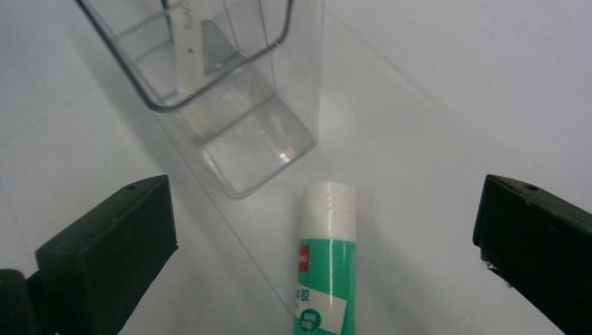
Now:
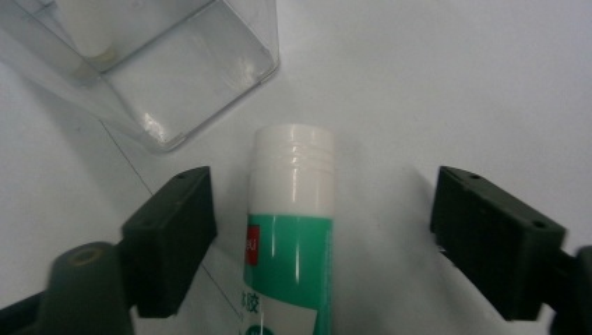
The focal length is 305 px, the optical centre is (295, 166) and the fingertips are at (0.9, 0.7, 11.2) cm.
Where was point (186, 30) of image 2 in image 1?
[254, 116]
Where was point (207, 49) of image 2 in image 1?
[268, 129]
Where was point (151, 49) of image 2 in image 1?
[232, 128]
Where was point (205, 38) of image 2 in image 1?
[267, 121]
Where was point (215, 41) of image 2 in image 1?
[273, 123]
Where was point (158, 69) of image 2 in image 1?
[236, 141]
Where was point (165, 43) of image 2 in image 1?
[240, 125]
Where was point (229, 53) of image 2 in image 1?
[282, 132]
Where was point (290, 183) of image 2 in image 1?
[327, 219]
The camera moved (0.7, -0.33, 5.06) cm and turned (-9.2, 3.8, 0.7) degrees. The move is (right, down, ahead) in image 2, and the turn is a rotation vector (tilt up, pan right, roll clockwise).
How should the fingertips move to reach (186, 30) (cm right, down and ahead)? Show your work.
Match in image 1: (254, 116)
Lens distortion: small
With the camera's turn undone = (254, 116) rotated by (9.2, -3.8, -0.7) degrees = (230, 64)
Shift in x = 230 - 186 = 44 px
Pixels from centre = 230 - 295 = -65 px
Depth = (focal length × move right - pixels from centre × move ahead) / shift = (305 × 0.7 - (-65) × 5.06) / 44 = (213.5 - (-328.9)) / 44 = 542.4 / 44 = 12.3 cm
Right of the camera = (x - centre x) × depth / focal length = (186 - 295) × 12.3 / 305 = -4.4 cm
Down from the camera = (y - centre y) × depth / focal length = (30 - 166) × 12.3 / 305 = -5.5 cm
Offset = (right, down, depth) - fingertips = (-4.4, -5.5, 12.3) - (0.9, 0.7, 11.2) = (-5.3, -6.2, 1.1) cm
Between the fingers? no
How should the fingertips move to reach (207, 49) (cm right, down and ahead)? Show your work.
Match in image 1: (268, 129)
Lens distortion: small
With the camera's turn undone = (268, 129) rotated by (9.2, -3.8, -0.7) degrees = (245, 78)
Shift in x = 245 - 207 = 38 px
Pixels from centre = 245 - 295 = -50 px
Depth = (focal length × move right - pixels from centre × move ahead) / shift = (305 × 0.7 - (-50) × 5.06) / 38 = (213.5 - (-253)) / 38 = 466.5 / 38 = 12.3 cm
Right of the camera = (x - centre x) × depth / focal length = (207 - 295) × 12.3 / 305 = -3.5 cm
Down from the camera = (y - centre y) × depth / focal length = (49 - 166) × 12.3 / 305 = -4.7 cm
Offset = (right, down, depth) - fingertips = (-3.5, -4.7, 12.3) - (0.9, 0.7, 11.2) = (-4.4, -5.4, 1.1) cm
Between the fingers? no
